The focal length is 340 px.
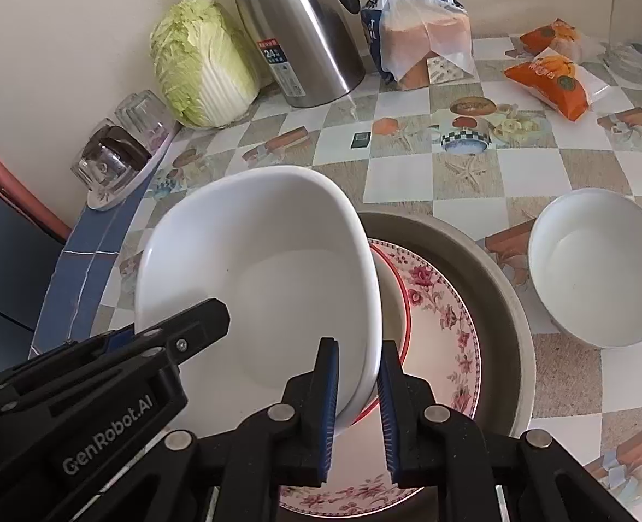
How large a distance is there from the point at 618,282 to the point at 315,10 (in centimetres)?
42.6

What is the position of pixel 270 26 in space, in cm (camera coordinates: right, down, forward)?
(-6.9, -28.9, 34.0)

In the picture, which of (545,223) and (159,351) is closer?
(159,351)

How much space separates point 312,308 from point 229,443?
92mm

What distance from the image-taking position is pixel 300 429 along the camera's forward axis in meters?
0.076

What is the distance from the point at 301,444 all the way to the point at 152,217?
476 mm

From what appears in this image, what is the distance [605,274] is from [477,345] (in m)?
0.129

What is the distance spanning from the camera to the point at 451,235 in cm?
20.1

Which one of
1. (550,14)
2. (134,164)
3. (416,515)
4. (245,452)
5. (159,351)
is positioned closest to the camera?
(245,452)

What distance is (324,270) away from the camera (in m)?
0.160

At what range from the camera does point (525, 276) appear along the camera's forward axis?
0.223 metres

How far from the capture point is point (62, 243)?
130.2 centimetres

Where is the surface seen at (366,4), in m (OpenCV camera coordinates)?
(0.051, -0.331, 0.338)

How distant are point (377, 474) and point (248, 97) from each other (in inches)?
19.79

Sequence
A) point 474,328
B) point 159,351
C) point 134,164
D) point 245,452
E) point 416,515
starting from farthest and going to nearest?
point 134,164 > point 474,328 > point 416,515 > point 159,351 > point 245,452

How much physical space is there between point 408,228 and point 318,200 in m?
0.105

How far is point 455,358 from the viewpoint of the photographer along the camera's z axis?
0.590 ft

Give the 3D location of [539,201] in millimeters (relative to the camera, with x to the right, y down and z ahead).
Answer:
(189, -53, 246)

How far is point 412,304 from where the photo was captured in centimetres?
21.4

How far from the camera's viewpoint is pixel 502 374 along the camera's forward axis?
0.156 meters

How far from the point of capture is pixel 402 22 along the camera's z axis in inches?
11.41

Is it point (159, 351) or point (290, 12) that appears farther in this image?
point (290, 12)

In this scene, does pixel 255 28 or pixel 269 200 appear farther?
pixel 255 28
